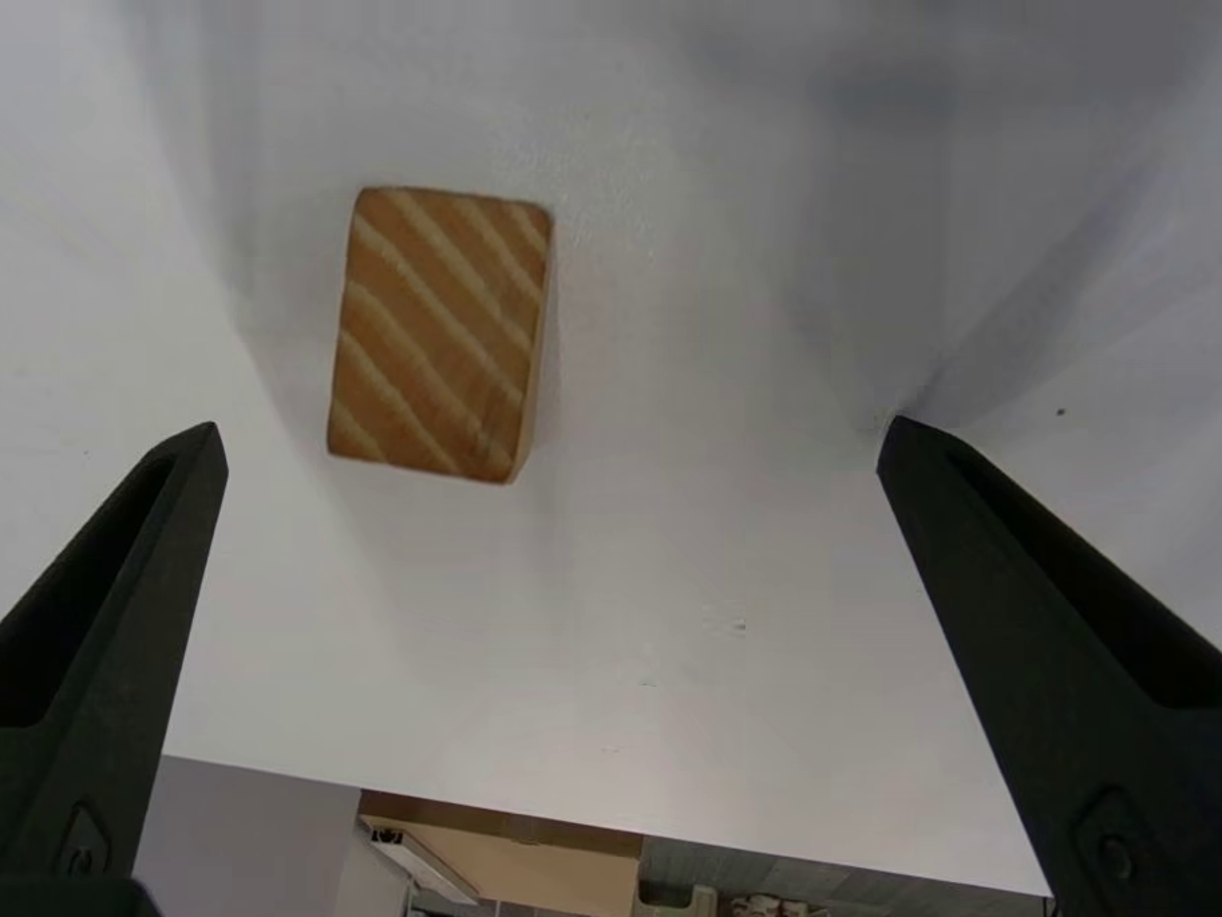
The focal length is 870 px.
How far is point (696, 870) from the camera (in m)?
2.862
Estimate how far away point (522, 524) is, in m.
0.169
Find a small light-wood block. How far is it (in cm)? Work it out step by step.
Location: (438, 352)
Opposite edges: (424, 470), (456, 195)
Size in the image = √((456 - 424)² + (470 - 195)²) = 277 px
Real size ≈ 3.5 cm
Distance from the camera = focal length × real size / size in the image = 870 × 3.5 / 277 = 11.0 cm
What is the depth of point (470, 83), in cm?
9.7
